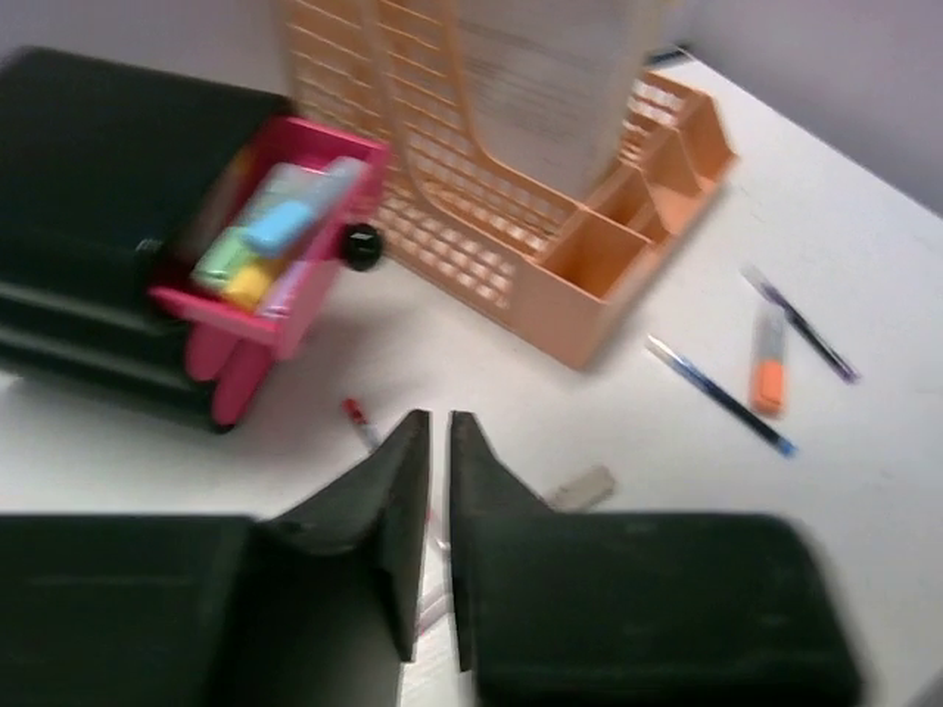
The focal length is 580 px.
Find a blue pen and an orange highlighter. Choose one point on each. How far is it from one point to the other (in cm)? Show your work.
Blue pen: at (679, 364), depth ≈ 49.3 cm
Orange highlighter: at (768, 396), depth ≈ 46.1 cm
Difference across the image ≈ 6.5 cm
Depth difference = 49.3 - 46.1 = 3.2 cm
Total distance = √(difference across the image² + depth difference²) = √(6.5² + 3.2²) = 7.2 cm
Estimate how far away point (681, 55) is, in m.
0.828
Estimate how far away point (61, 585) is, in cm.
3.2
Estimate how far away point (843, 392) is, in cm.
48.6
